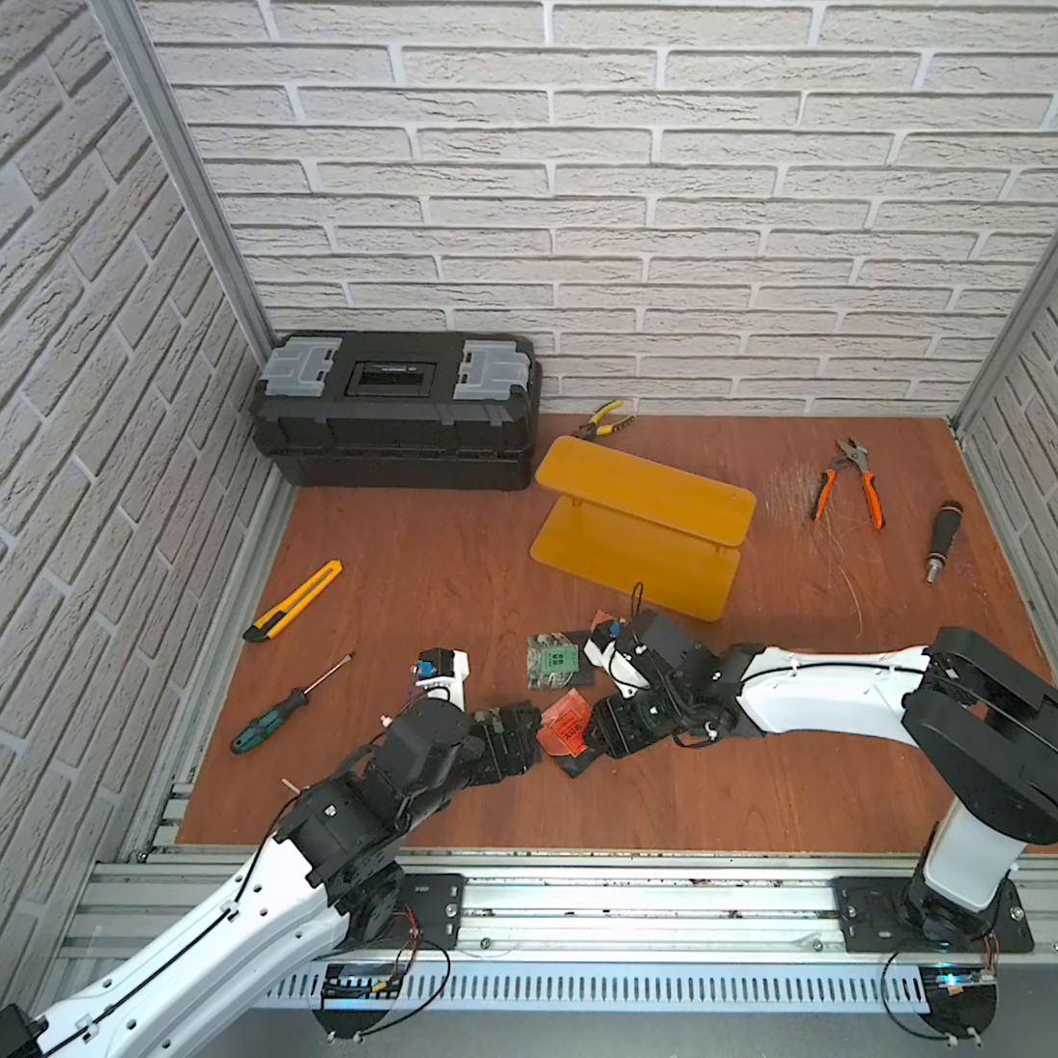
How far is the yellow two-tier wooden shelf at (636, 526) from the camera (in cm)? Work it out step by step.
True size ≈ 19.3 cm
Endpoints: (618, 589), (655, 464)
Size in pixels = √((655 − 618)² + (589 − 464)²) = 130 px
Focal length ≈ 700 px
Depth = focal length × true size / size in pixels = 700 × 19.3 / 130 = 103.9 cm
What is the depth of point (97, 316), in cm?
75.9
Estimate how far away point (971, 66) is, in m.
0.833
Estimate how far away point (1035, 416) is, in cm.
107.9
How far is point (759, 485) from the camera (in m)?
1.137
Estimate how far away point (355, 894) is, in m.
0.636
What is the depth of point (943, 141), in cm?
90.3
